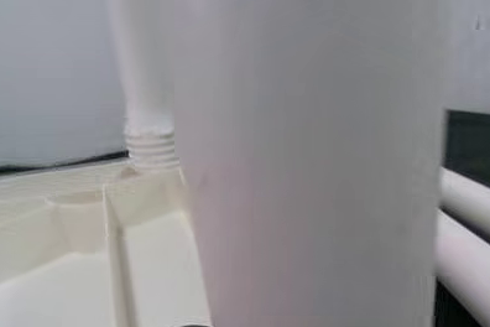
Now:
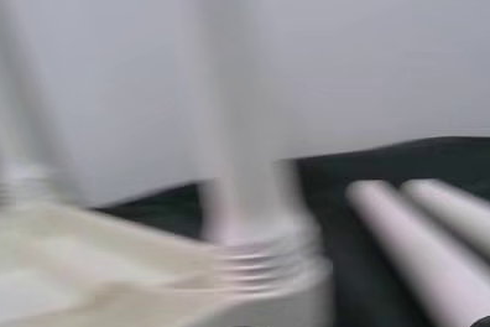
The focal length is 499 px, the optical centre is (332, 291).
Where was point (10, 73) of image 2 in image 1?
out of view
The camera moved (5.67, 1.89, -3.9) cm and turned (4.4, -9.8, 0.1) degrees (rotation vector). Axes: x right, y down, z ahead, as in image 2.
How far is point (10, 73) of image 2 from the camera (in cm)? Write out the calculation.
In image 1: out of view, so can't triangulate
Estimated depth ≈ 42.3 cm
